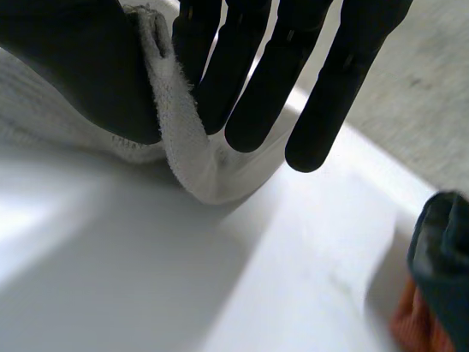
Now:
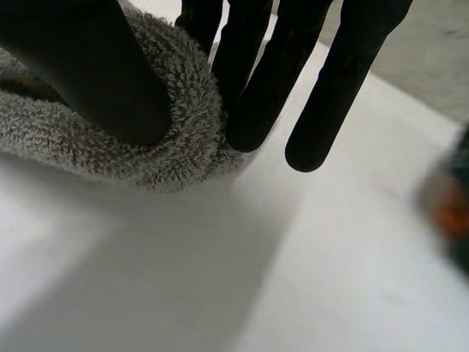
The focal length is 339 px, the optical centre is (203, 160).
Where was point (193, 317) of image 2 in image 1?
out of view
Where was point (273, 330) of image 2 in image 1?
out of view
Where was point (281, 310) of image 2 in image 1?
out of view
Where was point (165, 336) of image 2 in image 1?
out of view
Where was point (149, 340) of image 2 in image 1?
out of view
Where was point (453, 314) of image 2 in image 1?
out of view
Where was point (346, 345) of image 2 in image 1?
out of view
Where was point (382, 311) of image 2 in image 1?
out of view
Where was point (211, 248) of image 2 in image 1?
out of view
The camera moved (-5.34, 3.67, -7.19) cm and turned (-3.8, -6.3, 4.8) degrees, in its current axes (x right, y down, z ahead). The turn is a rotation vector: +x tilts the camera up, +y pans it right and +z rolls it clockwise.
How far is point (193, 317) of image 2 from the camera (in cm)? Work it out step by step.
Match in image 1: out of view, so can't triangulate
Depth by eye ≈ 13.6 cm
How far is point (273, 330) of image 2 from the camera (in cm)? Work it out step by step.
Match in image 1: out of view, so can't triangulate
Depth by eye ≈ 14.5 cm
